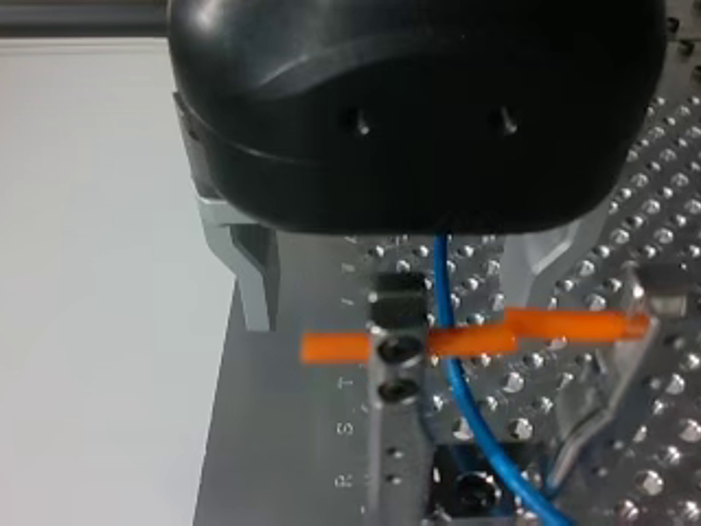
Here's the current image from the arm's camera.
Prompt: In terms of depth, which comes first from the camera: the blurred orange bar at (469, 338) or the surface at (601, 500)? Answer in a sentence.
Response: The blurred orange bar at (469, 338) is closer.

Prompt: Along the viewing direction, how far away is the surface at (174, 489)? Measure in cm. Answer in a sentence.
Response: The surface at (174, 489) sits about 23.1 cm away.

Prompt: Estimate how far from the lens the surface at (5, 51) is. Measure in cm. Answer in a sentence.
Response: It's 47.3 cm away.

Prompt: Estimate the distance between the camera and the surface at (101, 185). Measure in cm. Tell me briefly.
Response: Approximately 35.1 cm.

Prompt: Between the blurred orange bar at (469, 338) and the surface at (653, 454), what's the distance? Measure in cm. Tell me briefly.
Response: Estimated: 19.8 cm.

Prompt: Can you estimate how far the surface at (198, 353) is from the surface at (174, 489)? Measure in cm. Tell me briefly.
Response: approx 5.8 cm

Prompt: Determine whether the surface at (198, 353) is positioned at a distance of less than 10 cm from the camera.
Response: No

